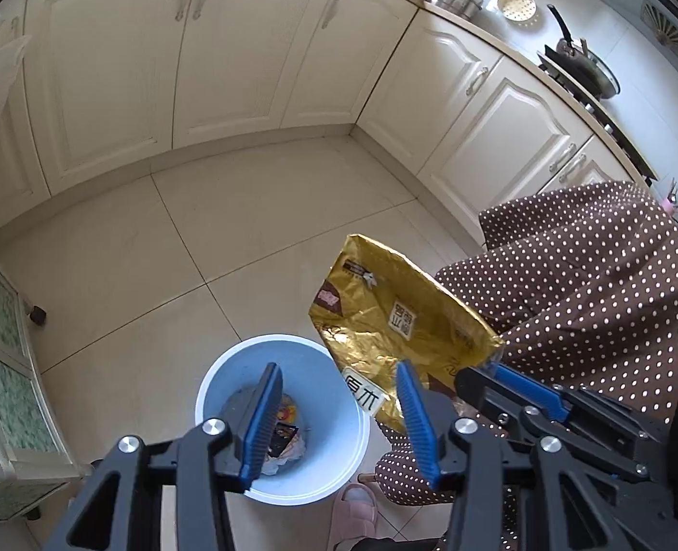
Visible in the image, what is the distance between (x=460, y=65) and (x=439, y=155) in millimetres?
392

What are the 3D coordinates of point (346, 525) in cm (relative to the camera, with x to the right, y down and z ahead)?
(1.7, 51.4, 45.2)

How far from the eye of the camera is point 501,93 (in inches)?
30.60

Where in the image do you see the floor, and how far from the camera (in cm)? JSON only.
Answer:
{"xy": [142, 262], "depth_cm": 64.6}

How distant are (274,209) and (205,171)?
28.6cm

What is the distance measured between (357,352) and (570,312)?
0.193 meters

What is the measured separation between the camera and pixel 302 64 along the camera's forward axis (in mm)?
814

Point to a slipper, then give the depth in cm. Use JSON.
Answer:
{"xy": [350, 517], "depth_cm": 46.7}

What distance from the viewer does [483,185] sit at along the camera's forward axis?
3.256 ft

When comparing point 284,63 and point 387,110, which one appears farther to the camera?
point 387,110

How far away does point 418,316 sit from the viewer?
0.164m

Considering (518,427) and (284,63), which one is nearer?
(518,427)

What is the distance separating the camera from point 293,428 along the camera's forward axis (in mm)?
531

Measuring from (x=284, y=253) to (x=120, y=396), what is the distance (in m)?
0.574

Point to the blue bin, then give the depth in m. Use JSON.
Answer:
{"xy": [335, 474], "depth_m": 0.353}

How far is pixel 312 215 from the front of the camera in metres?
0.951

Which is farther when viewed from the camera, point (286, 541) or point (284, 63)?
point (284, 63)

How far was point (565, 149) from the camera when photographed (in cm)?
69.9

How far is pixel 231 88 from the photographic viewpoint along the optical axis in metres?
0.736

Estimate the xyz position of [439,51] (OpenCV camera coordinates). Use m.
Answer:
(0.381, -0.866, 0.852)
